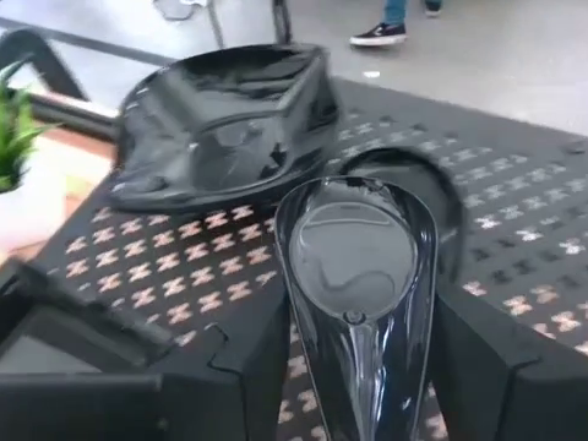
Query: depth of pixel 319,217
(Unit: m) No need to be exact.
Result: 0.11 m, roughly.
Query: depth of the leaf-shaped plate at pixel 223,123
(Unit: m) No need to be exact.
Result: 0.17 m, roughly.
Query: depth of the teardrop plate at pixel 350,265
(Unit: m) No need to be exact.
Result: 0.10 m, roughly.
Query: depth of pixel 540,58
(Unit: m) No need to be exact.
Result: 1.68 m, roughly.
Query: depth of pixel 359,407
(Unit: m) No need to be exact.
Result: 0.08 m, roughly.
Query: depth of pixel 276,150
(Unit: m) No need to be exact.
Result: 0.16 m, roughly.
